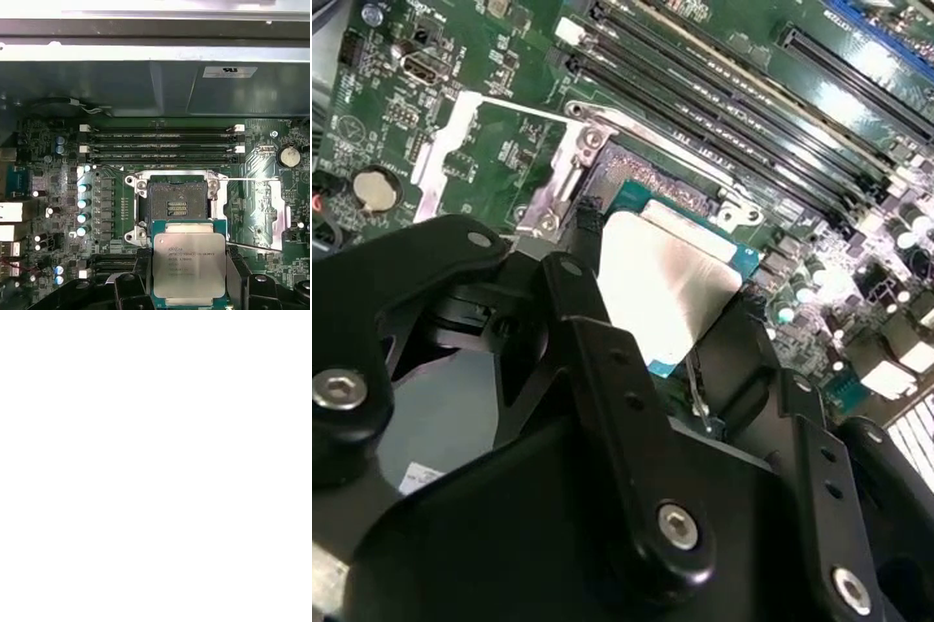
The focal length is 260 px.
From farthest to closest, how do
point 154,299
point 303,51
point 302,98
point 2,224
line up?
1. point 2,224
2. point 302,98
3. point 154,299
4. point 303,51

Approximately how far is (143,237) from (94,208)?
0.056m

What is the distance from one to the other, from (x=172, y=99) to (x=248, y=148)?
0.099 meters

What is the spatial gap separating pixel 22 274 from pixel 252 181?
239 mm

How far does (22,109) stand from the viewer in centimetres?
22.1

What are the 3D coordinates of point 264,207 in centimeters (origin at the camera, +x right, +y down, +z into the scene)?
(11.0, 5.2, 24.8)

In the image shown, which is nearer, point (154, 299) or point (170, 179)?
point (154, 299)

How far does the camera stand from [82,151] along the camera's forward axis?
243 millimetres

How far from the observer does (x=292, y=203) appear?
247mm

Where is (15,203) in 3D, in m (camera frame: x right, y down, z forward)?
(-0.121, 0.043, 0.231)

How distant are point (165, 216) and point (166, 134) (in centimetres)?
8.1

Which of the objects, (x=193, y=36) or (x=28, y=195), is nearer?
(x=193, y=36)

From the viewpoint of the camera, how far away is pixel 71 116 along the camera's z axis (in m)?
0.262

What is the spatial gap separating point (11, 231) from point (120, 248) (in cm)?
9.8

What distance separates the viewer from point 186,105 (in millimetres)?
220

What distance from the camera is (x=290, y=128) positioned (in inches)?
9.97

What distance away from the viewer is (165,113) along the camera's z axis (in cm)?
25.1

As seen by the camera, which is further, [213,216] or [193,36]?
[213,216]

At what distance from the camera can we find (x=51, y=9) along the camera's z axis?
0.379ft

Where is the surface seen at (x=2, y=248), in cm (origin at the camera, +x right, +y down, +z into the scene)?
(-13.9, 8.6, 24.2)

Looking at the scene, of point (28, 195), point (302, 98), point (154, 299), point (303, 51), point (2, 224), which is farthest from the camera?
point (28, 195)

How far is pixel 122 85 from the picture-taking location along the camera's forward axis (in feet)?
0.579

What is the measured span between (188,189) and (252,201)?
6.7cm
